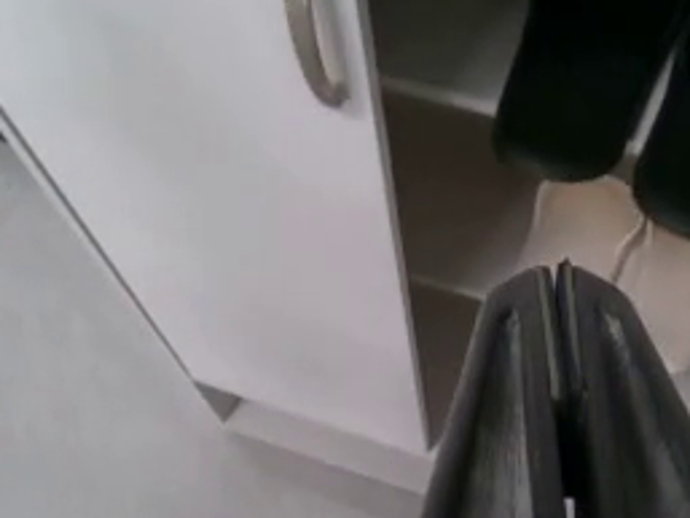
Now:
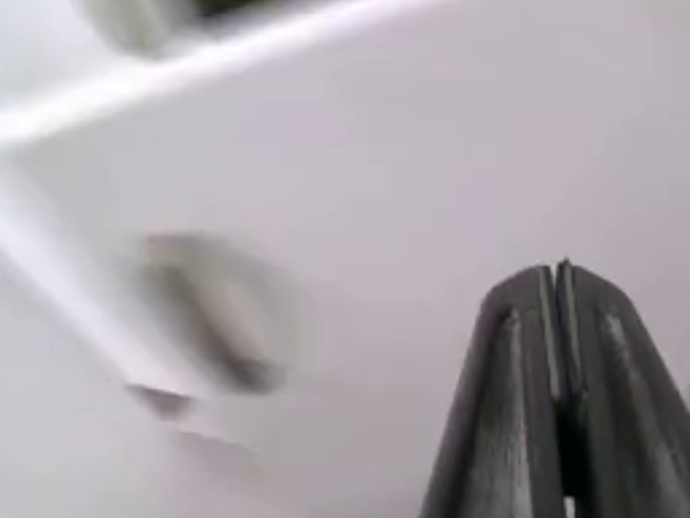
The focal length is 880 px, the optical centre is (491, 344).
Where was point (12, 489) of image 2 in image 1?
[61, 471]
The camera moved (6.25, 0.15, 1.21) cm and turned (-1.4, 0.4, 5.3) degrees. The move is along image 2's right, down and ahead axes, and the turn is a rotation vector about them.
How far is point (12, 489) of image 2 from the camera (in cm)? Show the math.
In image 1: (61, 471)
Lens distortion: small
With the camera's turn undone = (61, 471) rotated by (1.4, -0.4, -5.3) degrees = (68, 489)
Parallax in x = 68 - 12 = 56 px
Pixels from centre = 68 - 491 = -423 px
Depth = (focal length × move right - pixels from centre × move ahead) / parallax = (880 × 6.25 - (-423) × 1.21) / 56 = (5500 - (-511.83)) / 56 = 6011.83 / 56 = 107.4 cm
